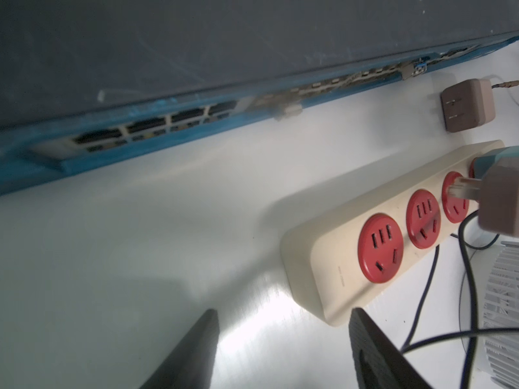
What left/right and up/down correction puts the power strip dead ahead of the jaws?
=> 1.2 inches to the right and 0.5 inches up to line up with the power strip.
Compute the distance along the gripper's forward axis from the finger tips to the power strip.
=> About 1.0 inches along the axis.
